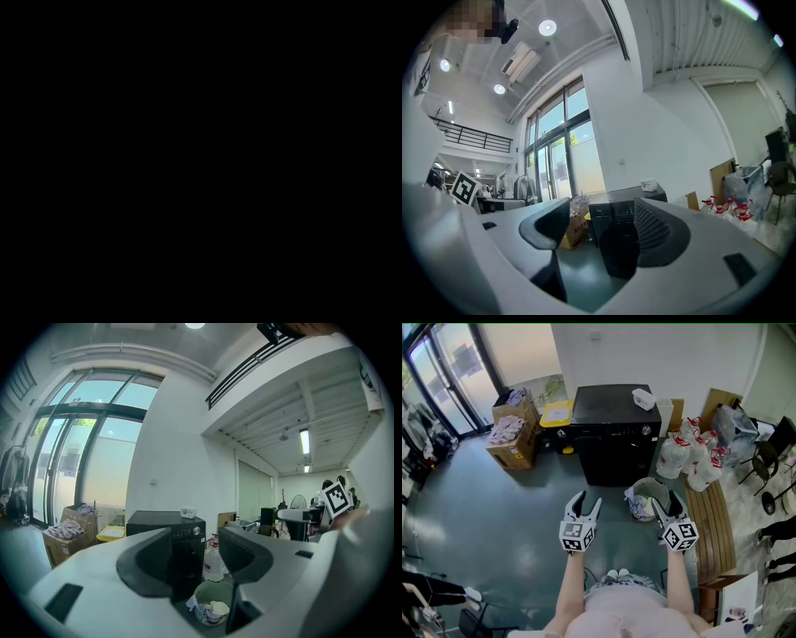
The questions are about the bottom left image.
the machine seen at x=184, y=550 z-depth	0.60 m
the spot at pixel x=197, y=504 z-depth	1.70 m
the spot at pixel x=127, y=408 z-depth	1.39 m
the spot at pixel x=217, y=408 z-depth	1.46 m
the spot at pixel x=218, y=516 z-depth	1.90 m
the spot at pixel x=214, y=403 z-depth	1.88 m
